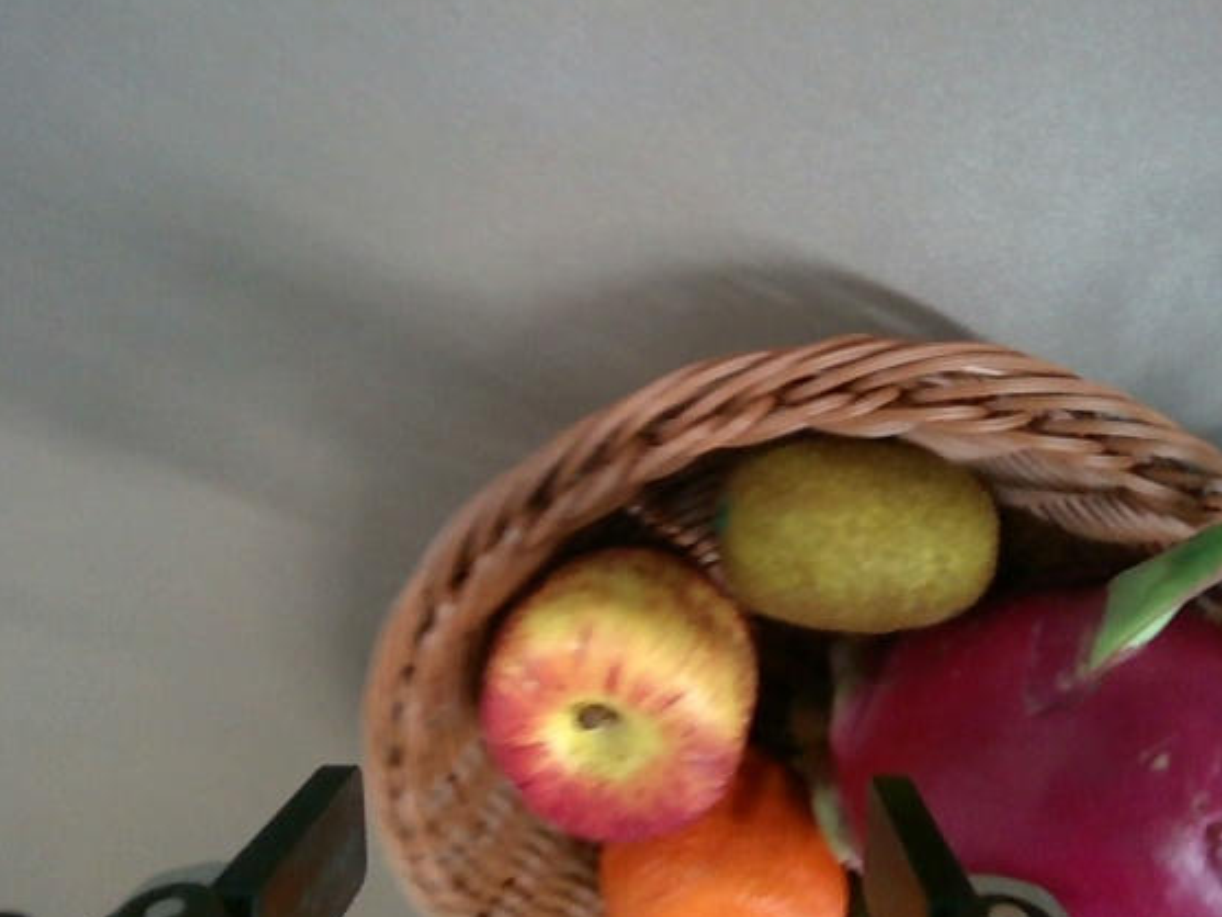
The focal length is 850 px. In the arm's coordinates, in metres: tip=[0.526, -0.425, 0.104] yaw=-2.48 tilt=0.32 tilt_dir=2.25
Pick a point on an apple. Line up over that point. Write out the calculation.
Apple: at (621, 683)
Where the gripper would land: (623, 704)
Gap right in the picture ≈ -0.001 m
Gap up in the picture ≈ 0.006 m
Picture right, in the arm's axes = (cos(yaw), sin(yaw)) = (cos(-2.48), sin(-2.48)) = (-0.789, -0.614)
Picture up, in the arm's axes = (-sin(yaw), cos(yaw)) = (0.614, -0.789)
Move = gap right × picture right + gap up × picture up = -0.001 × (-0.789, -0.614) + 0.006 × (0.614, -0.789) = (0.004, -0.004) m
Target = tip + move = (0.526, -0.425) + (0.004, -0.004) = (0.530, -0.429) m
Distance to move = √(0.004² + (-0.004)²) = 0.006 m
Already lined up (within 0.02 m)? 0.006 < 0.02, so yes
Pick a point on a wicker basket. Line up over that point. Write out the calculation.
Wicker basket: at (1084, 463)
Where the gripper would land: (623, 704)
Gap right in the picture ≈ 0.102 m
Gap up in the picture ≈ 0.055 m
Picture right, in the arm's axes = (cos(yaw), sin(yaw)) = (cos(-2.48), sin(-2.48)) = (-0.789, -0.614)
Picture up, in the arm's axes = (-sin(yaw), cos(yaw)) = (0.614, -0.789)
Move = gap right × picture right + gap up × picture up = 0.102 × (-0.789, -0.614) + 0.055 × (0.614, -0.789) = (-0.047, -0.106) m
Target = tip + move = (0.526, -0.425) + (-0.047, -0.106) = (0.479, -0.531) m
Distance to move = √((-0.047)² + (-0.106)²) = 0.116 m
Already lined up (within 0.02 m)? 0.116 ≥ 0.02, so no
